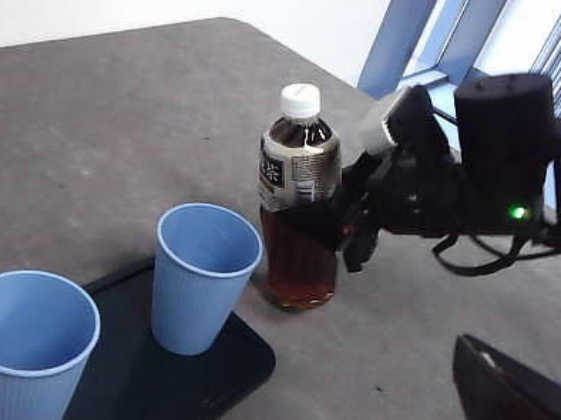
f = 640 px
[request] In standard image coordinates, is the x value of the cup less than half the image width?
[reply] yes
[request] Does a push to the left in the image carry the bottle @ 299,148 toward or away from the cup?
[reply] toward
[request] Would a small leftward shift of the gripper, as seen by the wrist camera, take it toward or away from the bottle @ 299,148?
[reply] away from
